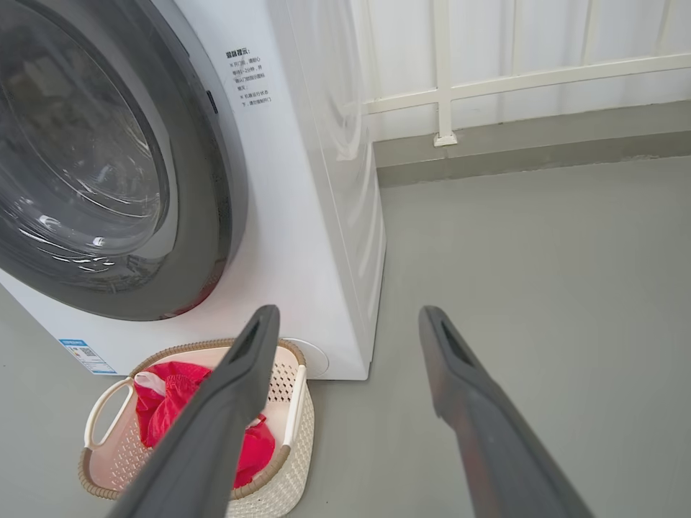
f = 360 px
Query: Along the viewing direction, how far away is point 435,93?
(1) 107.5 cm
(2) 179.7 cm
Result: (1) 107.5 cm
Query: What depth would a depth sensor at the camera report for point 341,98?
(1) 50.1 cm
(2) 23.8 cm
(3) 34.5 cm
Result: (1) 50.1 cm
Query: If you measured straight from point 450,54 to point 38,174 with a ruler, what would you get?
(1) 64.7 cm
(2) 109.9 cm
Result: (2) 109.9 cm
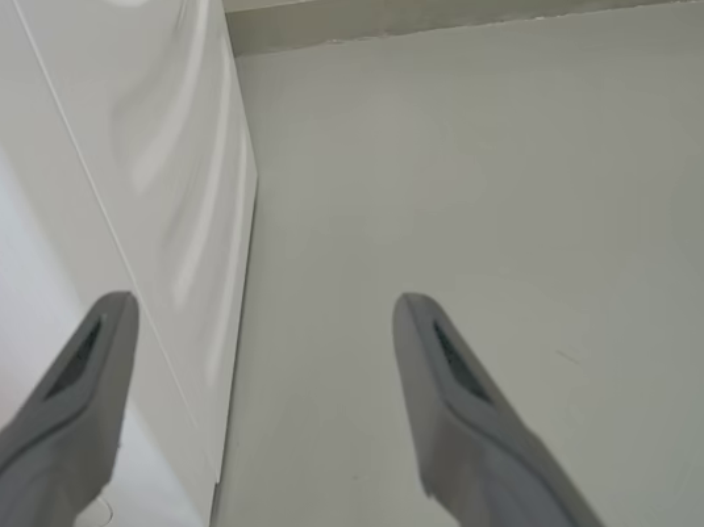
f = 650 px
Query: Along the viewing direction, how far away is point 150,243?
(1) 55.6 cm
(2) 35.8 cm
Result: (2) 35.8 cm
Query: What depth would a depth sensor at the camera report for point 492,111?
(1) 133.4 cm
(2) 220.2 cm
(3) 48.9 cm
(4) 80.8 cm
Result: (4) 80.8 cm
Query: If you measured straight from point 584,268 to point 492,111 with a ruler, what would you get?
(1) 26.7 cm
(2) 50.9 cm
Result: (1) 26.7 cm
